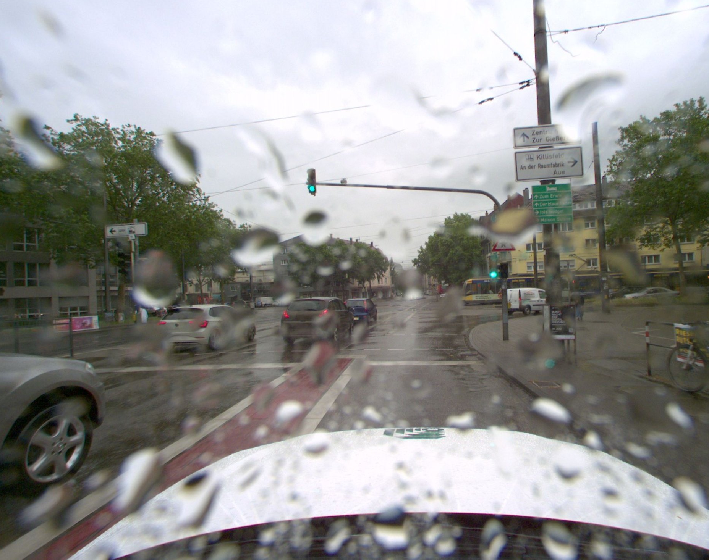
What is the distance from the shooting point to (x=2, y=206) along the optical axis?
133 ft

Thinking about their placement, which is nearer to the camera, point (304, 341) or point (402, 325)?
point (304, 341)

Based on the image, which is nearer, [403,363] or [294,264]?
[403,363]

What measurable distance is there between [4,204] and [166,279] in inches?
1327

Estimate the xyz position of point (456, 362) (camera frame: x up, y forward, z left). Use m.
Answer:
(-1.92, 8.36, -2.42)

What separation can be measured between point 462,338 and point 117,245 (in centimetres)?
3919

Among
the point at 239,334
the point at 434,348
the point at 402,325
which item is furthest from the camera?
the point at 402,325

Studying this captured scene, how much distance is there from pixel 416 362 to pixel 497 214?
461 cm

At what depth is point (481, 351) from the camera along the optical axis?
9.64 meters

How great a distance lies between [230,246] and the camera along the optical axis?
7641cm

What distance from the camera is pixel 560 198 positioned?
29.3 feet

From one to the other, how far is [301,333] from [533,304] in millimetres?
17657

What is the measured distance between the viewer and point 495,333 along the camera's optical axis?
45.9ft

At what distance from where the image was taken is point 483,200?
32.2 ft

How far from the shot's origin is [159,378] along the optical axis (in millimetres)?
11692

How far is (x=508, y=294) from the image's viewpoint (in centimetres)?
2379

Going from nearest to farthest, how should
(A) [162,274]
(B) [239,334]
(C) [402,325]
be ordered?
(A) [162,274], (B) [239,334], (C) [402,325]

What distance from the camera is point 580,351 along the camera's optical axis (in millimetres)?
9018

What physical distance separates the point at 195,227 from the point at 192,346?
122 ft

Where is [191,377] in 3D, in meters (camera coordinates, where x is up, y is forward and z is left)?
(-2.85, 11.64, 4.64)

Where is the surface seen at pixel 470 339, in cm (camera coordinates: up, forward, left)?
(-213, 1294, -426)

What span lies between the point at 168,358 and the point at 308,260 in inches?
2597
